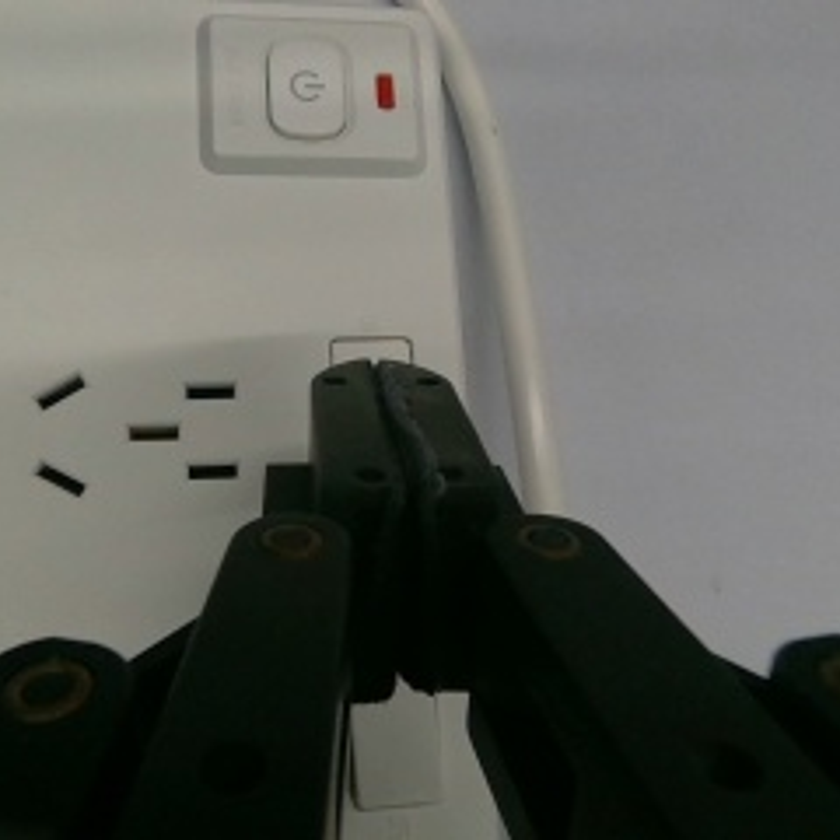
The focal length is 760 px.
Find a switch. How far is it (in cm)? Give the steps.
Pixel: (302, 64)
Opposite edges: (267, 89), (344, 89)
Size in pixels = 344 - 267 = 77 px
Real size ≈ 1.3 cm
Depth = focal length * real size / size in pixels = 760 * 1.3 / 77 = 12.8 cm
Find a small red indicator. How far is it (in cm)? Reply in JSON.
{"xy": [386, 78], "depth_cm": 13.2}
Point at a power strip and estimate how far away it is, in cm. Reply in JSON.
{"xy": [194, 201], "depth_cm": 12.6}
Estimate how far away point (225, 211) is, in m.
0.126
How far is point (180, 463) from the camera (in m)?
0.120
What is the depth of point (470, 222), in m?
0.157
